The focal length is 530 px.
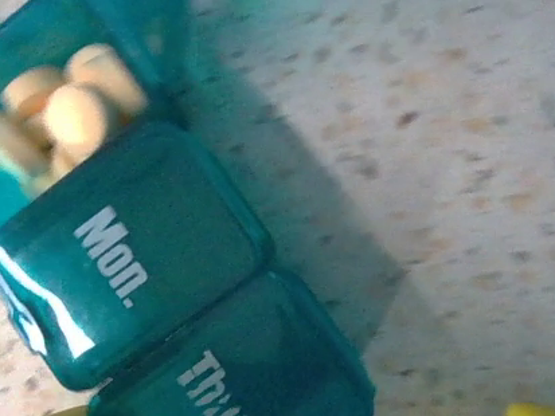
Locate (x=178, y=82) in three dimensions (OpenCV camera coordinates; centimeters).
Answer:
(-1.9, -2.4, 10.5)

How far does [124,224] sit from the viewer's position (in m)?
0.084

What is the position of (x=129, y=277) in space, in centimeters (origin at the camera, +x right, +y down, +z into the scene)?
(-2.3, 1.1, 8.4)

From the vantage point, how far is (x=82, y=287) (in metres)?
0.084

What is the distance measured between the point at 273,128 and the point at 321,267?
2.8 centimetres

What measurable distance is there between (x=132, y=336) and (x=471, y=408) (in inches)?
2.49

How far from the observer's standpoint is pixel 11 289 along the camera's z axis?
0.279ft

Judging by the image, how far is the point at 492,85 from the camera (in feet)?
0.317

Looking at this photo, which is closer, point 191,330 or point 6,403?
point 191,330

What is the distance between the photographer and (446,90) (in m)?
0.098

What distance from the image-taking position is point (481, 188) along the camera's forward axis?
0.097m

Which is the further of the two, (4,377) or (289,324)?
(4,377)

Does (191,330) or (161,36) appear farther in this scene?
(161,36)

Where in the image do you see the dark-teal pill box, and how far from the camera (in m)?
(124, 263), 0.084 m

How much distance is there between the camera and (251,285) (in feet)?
0.276

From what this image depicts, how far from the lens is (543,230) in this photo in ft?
0.311

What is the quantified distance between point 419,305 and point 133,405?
5.4 centimetres
